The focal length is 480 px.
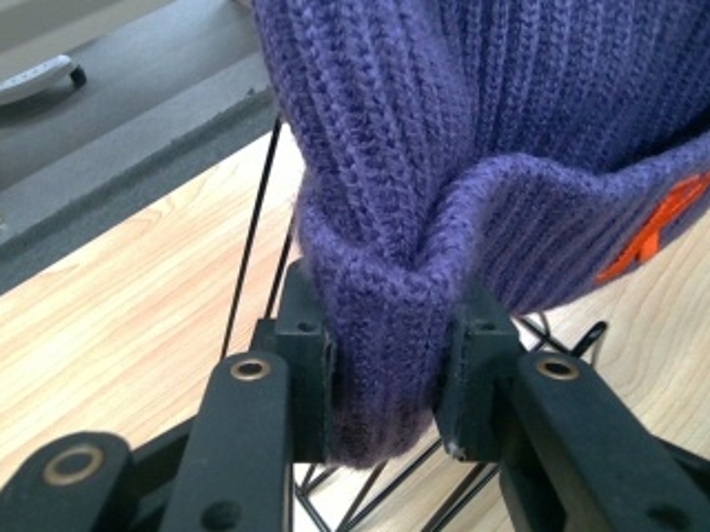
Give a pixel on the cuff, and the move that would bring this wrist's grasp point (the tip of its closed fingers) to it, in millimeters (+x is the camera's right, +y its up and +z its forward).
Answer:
(389, 333), offset (2, -3, -40)

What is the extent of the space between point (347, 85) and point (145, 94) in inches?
66.33

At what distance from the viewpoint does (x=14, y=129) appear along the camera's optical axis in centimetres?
145.0

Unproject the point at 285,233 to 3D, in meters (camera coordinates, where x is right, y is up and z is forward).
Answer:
(-0.059, 0.027, 0.401)

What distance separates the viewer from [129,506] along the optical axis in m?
0.057

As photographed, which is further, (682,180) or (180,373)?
(180,373)

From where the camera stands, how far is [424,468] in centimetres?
28.9

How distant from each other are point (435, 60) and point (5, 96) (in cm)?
181.8

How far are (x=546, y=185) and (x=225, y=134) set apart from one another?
140.7 centimetres

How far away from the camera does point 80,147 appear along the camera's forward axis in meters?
1.379

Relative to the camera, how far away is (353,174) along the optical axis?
0.070 m

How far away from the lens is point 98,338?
351 mm

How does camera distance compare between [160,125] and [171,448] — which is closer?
[171,448]

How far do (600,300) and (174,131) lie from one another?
4.363 ft

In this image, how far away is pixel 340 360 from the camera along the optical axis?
79 mm

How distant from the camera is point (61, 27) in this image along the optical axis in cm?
108.3

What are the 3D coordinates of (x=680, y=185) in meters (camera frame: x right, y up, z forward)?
(0.062, 0.016, 0.096)
